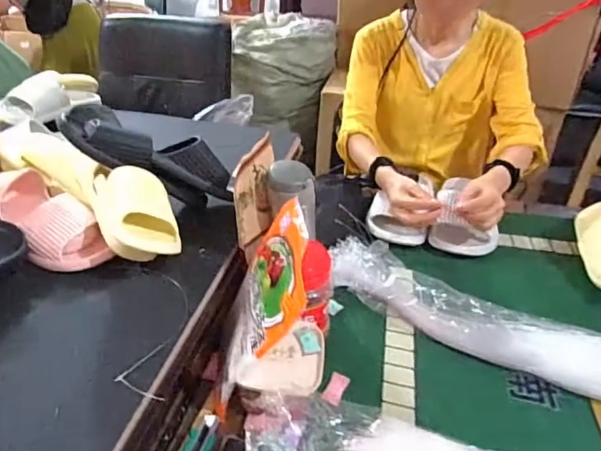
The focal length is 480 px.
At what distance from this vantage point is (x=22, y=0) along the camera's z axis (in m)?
1.59

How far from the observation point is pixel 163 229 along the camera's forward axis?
636mm

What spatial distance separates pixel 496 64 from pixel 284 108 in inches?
49.15

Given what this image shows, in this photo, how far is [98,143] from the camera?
65.4 centimetres

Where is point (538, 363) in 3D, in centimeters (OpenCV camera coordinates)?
(30.2, 17.5, 69.8)

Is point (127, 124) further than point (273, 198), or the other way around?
point (127, 124)

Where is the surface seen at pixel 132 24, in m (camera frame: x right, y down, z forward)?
(-0.561, -0.673, 1.486)

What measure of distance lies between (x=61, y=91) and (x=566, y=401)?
3.325ft

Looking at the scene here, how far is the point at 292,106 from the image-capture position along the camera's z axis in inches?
86.93

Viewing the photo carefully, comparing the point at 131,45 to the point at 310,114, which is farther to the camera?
the point at 310,114

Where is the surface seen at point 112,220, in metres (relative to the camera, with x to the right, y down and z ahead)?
(-0.255, -0.007, 0.617)

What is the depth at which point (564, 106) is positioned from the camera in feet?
6.36

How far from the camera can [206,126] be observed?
3.805ft

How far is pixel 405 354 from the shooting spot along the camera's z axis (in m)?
0.71

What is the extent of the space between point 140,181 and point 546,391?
0.60 meters

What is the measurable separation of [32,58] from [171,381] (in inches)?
99.35

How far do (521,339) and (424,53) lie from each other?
26.54 inches

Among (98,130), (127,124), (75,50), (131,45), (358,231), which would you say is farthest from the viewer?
(75,50)

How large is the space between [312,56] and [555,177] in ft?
3.89

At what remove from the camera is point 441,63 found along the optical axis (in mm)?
1126

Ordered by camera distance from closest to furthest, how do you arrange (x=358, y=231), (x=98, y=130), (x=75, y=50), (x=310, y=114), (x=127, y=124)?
(x=98, y=130) → (x=358, y=231) → (x=127, y=124) → (x=75, y=50) → (x=310, y=114)

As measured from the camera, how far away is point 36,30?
1679 millimetres

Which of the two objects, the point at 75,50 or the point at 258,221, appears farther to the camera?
the point at 75,50
